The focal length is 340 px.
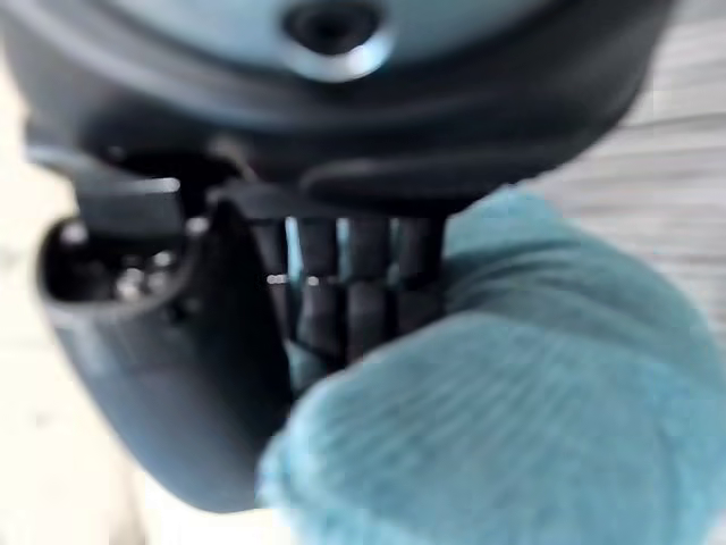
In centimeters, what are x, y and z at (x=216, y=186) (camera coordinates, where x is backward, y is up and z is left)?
(-6.8, 1.9, 2.9)

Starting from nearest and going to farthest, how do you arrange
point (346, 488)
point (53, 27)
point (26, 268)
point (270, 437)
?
point (53, 27) → point (346, 488) → point (270, 437) → point (26, 268)

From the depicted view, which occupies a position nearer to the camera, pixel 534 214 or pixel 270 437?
pixel 270 437

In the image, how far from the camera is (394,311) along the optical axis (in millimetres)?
119

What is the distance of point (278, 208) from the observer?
81 mm

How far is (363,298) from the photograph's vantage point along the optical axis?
119mm

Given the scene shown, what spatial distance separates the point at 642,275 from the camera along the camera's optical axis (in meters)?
0.117

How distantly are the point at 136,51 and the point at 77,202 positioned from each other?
0.108 ft

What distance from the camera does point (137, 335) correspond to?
6.9 cm

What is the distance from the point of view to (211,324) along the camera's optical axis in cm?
7.6

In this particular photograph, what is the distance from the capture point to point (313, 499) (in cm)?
6.2

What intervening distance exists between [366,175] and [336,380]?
4.2 cm

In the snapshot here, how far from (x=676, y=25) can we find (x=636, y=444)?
517 mm

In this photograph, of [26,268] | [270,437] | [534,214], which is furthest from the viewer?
[26,268]

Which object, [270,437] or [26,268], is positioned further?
[26,268]

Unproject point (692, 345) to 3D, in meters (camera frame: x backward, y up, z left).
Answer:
(-0.100, -0.018, -0.097)

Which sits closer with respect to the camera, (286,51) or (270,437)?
(286,51)

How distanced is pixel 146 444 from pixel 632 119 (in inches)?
21.77

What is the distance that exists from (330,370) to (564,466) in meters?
0.082

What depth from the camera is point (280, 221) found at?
12.3 cm

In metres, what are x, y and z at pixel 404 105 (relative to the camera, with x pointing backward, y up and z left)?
(-0.050, 0.026, -0.006)

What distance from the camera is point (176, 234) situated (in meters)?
0.065
